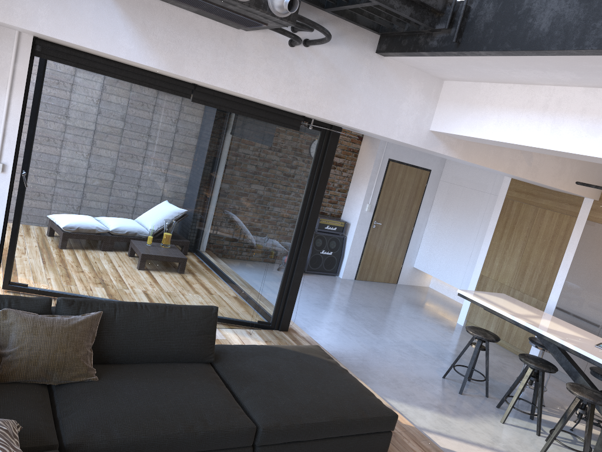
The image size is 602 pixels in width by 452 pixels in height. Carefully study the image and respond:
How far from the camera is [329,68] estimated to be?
4027 millimetres

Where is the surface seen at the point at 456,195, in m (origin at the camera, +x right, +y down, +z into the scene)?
(2.66, -0.67, 8.93)

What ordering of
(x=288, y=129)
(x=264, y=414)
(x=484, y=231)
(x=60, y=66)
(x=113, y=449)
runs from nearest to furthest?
(x=113, y=449) → (x=264, y=414) → (x=60, y=66) → (x=288, y=129) → (x=484, y=231)

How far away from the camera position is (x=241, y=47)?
11.9ft

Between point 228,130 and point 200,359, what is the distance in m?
2.19

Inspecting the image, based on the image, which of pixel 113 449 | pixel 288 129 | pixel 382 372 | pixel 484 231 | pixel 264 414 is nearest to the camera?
pixel 113 449

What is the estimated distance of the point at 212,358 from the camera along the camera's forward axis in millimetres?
3293

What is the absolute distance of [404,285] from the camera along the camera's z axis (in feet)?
31.2

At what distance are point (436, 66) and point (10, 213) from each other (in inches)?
209

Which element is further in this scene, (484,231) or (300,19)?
(484,231)

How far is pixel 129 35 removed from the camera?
3.26 metres

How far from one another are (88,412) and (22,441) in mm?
324

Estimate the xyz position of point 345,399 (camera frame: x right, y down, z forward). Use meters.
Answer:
(0.28, 1.03, 3.24)

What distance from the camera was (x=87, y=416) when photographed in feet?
7.95

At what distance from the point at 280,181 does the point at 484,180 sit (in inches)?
191

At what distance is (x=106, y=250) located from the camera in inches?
182

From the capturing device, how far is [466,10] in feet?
11.2

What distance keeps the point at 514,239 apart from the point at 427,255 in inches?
86.6

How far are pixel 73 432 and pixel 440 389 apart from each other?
3869 millimetres

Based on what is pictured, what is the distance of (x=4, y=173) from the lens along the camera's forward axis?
3484mm

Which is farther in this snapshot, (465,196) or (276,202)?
(465,196)

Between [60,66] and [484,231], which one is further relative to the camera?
[484,231]

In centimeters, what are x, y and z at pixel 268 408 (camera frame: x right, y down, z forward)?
(-18, 98, 293)
